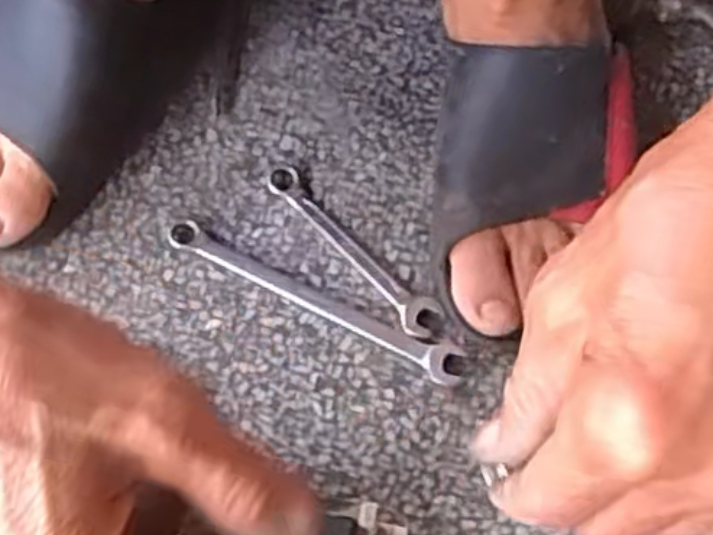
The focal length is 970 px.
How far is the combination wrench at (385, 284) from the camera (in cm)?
46.1
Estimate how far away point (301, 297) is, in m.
0.45
